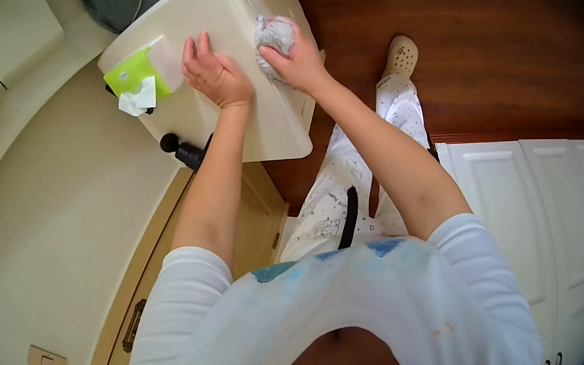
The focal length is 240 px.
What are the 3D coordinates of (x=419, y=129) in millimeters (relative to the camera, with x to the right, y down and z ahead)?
(340, -134, 564)

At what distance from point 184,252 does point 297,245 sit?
301 millimetres

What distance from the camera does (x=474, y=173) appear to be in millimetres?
716

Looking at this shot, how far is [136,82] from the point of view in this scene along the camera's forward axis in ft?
1.010

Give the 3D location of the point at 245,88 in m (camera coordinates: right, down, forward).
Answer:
(-0.070, -0.145, 0.350)

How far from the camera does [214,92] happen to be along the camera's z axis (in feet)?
1.131

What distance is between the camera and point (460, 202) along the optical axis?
0.754 feet

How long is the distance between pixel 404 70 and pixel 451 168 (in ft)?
1.290

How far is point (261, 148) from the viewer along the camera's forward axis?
1.622 feet

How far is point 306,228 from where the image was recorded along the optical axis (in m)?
0.528

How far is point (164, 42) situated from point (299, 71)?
22.9cm

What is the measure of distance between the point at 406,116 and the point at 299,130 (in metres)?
0.369

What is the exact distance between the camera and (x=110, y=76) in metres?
0.318

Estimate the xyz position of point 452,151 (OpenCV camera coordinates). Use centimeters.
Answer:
(63.4, -11.0, 79.2)

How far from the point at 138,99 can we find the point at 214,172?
0.186m

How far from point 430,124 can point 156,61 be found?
0.928 metres

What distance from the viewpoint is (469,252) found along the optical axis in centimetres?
17.0

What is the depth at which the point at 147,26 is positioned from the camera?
28.9 centimetres
